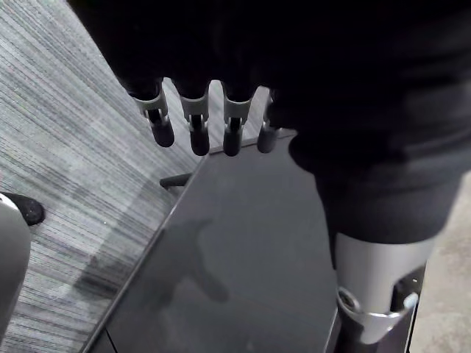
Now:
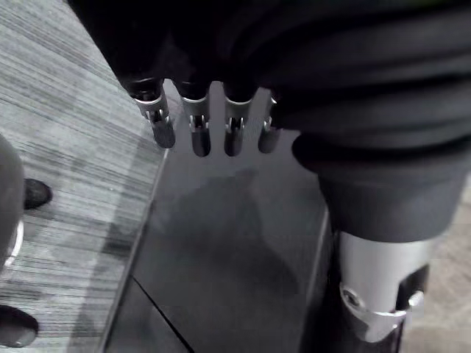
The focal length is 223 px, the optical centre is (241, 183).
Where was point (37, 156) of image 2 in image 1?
[44, 177]
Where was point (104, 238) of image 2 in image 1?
[80, 271]
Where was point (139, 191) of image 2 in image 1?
[131, 230]
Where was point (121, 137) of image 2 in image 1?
[129, 173]
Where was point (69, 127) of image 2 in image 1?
[84, 157]
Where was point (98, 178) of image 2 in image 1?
[95, 209]
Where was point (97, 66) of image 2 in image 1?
[128, 109]
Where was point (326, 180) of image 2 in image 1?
on the gripper
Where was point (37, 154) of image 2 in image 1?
[45, 175]
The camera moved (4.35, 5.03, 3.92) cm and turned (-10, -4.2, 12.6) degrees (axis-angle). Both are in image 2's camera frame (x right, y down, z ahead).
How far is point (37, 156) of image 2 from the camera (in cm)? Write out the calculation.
Same point in image 1: (44, 177)
Lens distortion: small
Without the rotation = (44, 177) rotated by (10, 4.2, -12.6) degrees = (70, 179)
Shift in x = 70 - 37 = 33 px
Pixels from centre = 70 - 241 = -171 px
Depth = (focal length · move right - pixels from centre · move ahead) / shift = (223 · 4.35 - (-171) · 3.92) / 33 = (970.05 - (-670.32)) / 33 = 1640.37 / 33 = 49.7 cm
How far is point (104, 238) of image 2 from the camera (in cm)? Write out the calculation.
Same point in image 1: (80, 271)
Lens distortion: small
Without the rotation = (80, 271) rotated by (10, 4.2, -12.6) degrees = (129, 253)
Shift in x = 129 - 104 = 25 px
Pixels from centre = 129 - 241 = -112 px
Depth = (focal length · move right - pixels from centre · move ahead) / shift = (223 · 4.35 - (-112) · 3.92) / 25 = (970.05 - (-439.04)) / 25 = 1409.09 / 25 = 56.4 cm
